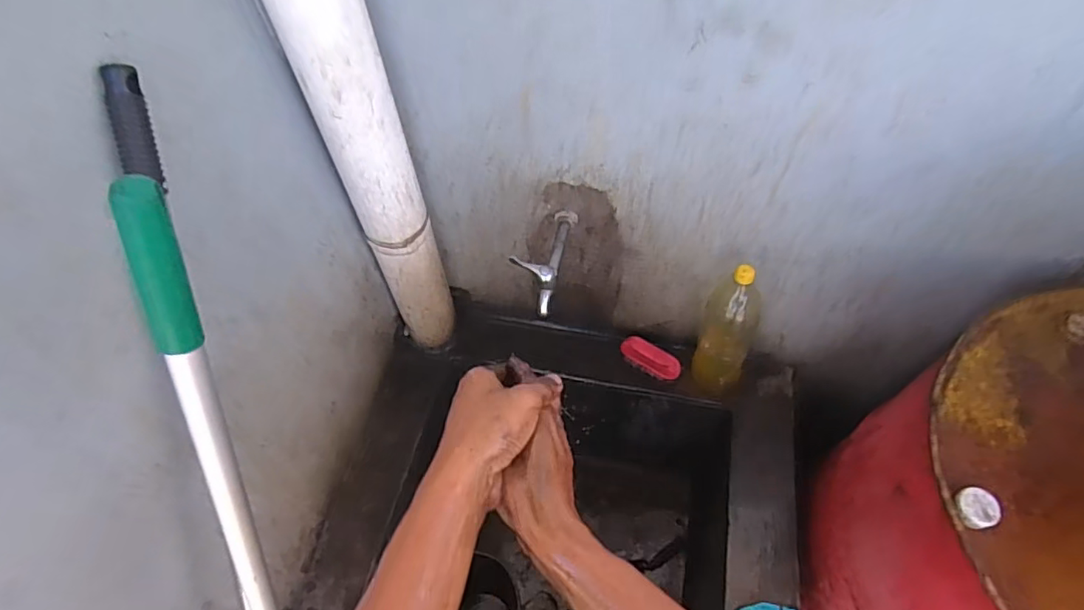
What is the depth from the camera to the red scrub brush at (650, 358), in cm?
116.0
